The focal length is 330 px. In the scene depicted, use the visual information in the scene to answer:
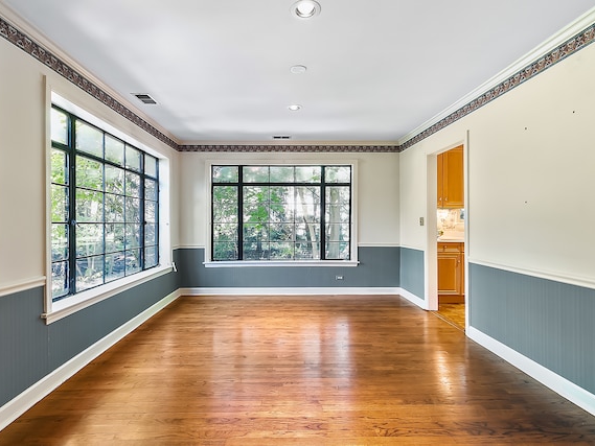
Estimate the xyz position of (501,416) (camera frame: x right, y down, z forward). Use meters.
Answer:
(1.36, 1.29, 2.26)

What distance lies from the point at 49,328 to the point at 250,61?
8.77ft

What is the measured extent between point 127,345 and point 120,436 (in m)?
1.63

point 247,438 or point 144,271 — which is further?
point 144,271

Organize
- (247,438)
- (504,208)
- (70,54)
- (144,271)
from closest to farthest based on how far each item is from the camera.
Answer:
(247,438)
(70,54)
(504,208)
(144,271)

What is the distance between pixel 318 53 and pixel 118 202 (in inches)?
112

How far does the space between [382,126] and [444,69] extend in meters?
1.86

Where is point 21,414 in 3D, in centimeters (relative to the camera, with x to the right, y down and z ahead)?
(-187, 130, 220)

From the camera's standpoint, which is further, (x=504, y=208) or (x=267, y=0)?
(x=504, y=208)

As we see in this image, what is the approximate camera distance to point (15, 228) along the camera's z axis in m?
2.18

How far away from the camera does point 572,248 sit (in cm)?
244

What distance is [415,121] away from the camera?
4.63 meters

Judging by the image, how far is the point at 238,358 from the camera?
314 centimetres

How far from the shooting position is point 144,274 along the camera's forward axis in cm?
436

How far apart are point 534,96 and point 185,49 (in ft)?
9.36

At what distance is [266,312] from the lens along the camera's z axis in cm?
468

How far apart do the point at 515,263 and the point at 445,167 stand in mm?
2666

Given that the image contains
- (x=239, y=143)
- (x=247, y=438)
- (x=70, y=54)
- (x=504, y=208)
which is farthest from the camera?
(x=239, y=143)

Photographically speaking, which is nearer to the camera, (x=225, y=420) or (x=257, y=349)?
(x=225, y=420)

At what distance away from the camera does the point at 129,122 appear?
12.7ft

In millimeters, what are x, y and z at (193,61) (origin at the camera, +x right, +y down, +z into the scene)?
(-881, -1374, 2795)

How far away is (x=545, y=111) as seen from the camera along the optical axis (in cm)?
268

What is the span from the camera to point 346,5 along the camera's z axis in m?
2.10
